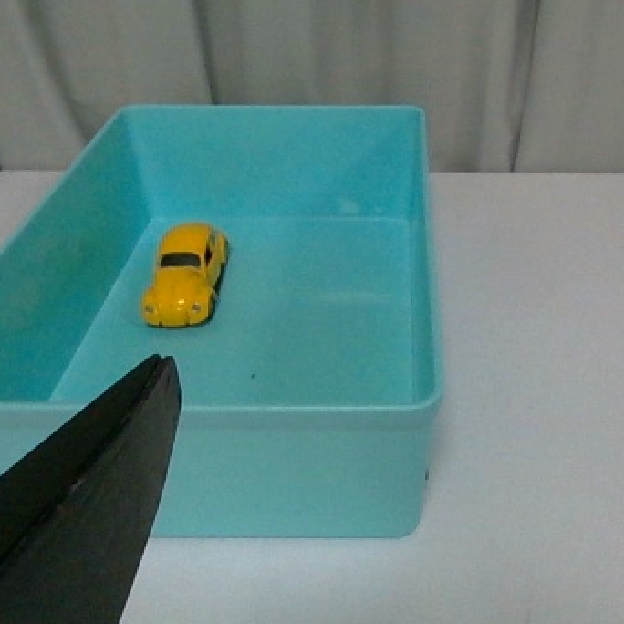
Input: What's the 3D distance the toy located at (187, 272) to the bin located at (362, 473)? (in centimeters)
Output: 21.4 cm
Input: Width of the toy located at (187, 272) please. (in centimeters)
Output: 4.3 cm
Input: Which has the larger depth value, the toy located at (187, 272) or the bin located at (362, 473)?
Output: the toy
